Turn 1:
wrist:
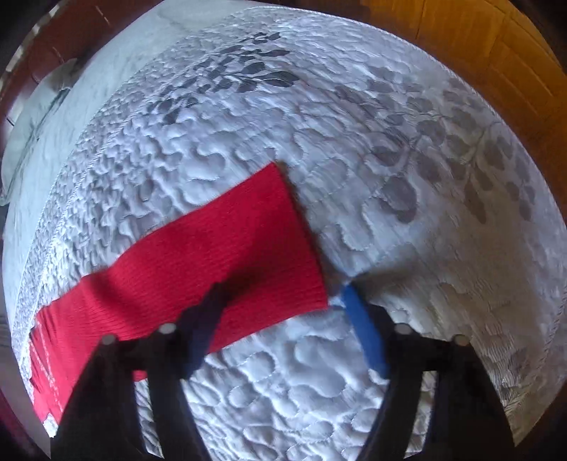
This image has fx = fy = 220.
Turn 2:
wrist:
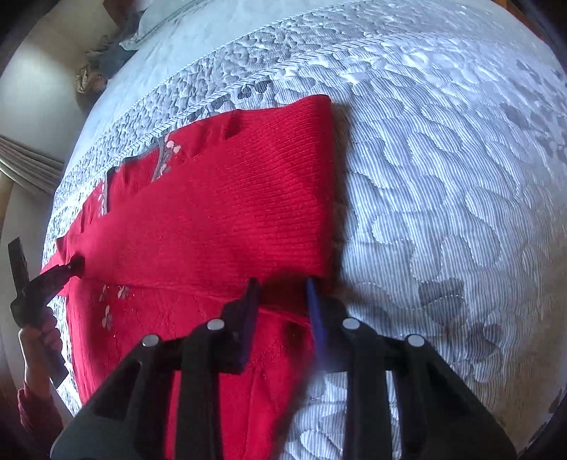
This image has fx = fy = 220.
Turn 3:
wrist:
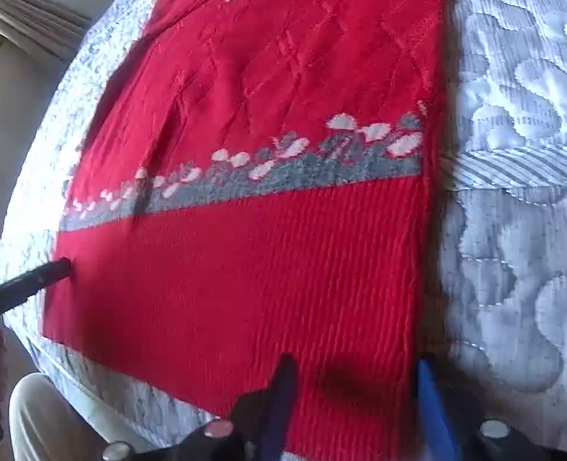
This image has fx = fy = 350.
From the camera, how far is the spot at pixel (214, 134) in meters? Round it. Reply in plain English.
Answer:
0.21 m or so.
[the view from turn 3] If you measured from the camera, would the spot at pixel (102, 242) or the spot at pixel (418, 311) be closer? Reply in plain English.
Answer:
The spot at pixel (418, 311) is closer.
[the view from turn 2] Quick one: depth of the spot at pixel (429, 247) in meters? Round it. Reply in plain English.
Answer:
The depth is 0.09 m.
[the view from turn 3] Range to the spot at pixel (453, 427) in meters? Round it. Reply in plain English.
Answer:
0.07 m.
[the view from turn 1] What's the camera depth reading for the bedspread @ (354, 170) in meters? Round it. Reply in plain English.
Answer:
0.11 m.
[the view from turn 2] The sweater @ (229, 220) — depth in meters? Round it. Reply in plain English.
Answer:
The sweater @ (229, 220) sits about 0.14 m away.
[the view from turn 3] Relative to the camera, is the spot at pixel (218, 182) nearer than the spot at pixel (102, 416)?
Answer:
yes
